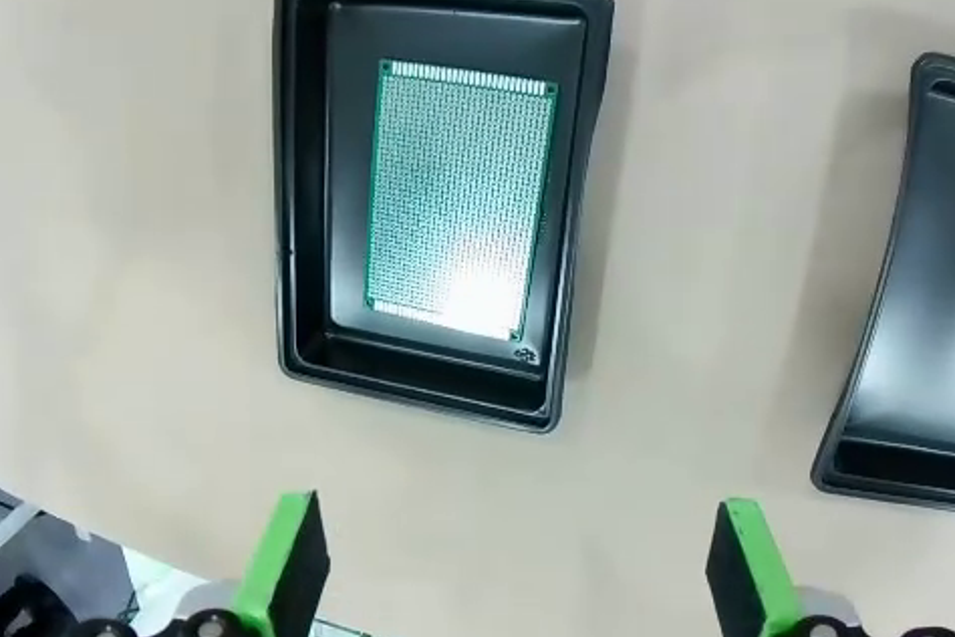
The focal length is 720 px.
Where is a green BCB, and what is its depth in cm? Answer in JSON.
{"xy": [460, 198], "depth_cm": 31.8}
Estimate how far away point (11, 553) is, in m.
2.091
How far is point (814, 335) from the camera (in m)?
0.302
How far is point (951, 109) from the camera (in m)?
0.251
